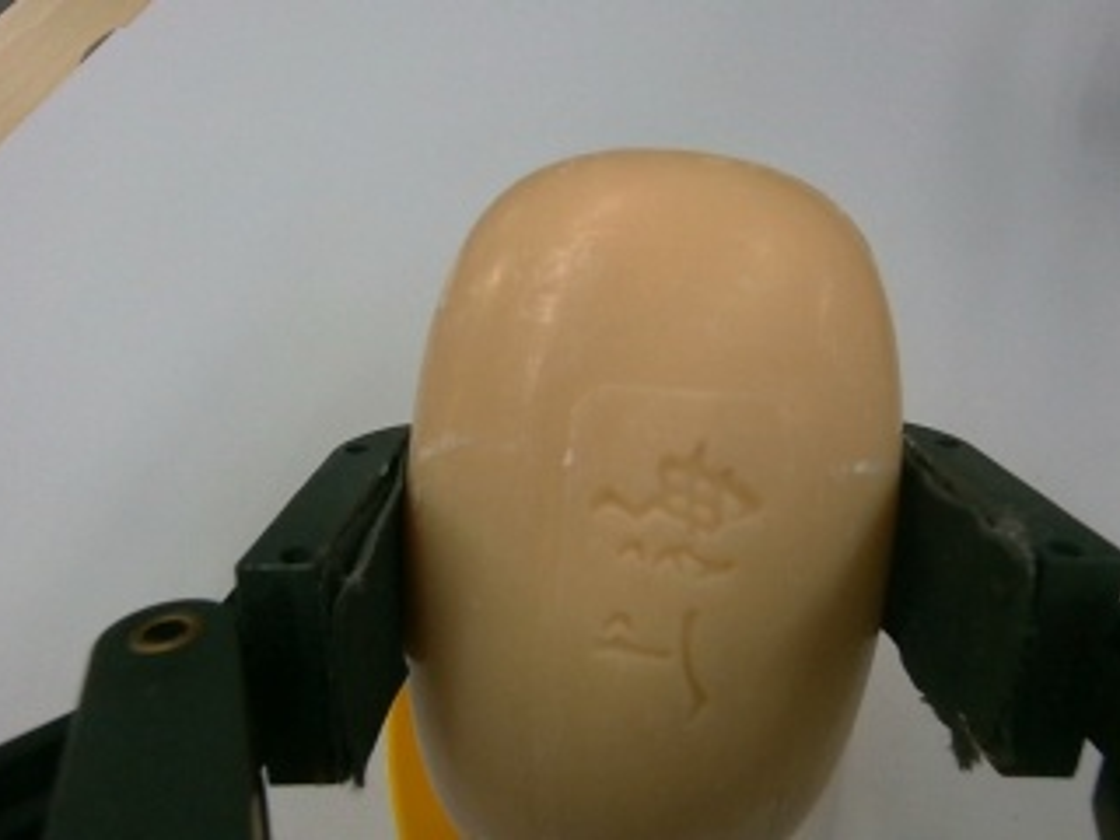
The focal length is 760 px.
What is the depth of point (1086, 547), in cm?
6.7
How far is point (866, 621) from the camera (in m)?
0.086
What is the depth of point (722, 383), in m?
0.072
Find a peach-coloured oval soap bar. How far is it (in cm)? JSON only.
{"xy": [652, 446], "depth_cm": 7.2}
